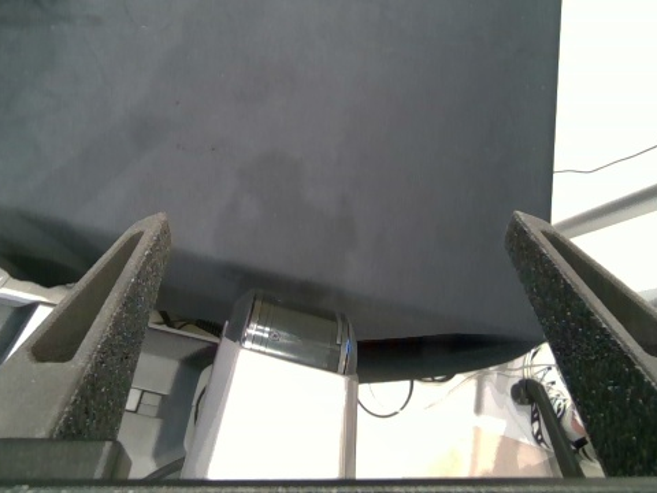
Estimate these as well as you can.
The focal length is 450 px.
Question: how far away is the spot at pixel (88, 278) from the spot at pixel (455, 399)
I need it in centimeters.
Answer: 126.9 cm

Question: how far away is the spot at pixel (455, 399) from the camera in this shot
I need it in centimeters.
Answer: 122.9 cm

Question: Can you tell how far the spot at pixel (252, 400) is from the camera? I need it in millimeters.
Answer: 240 mm

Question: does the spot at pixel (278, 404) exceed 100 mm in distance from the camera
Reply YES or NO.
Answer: YES

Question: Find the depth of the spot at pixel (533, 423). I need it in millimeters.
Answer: 1259 mm

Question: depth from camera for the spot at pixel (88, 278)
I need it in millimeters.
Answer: 92 mm

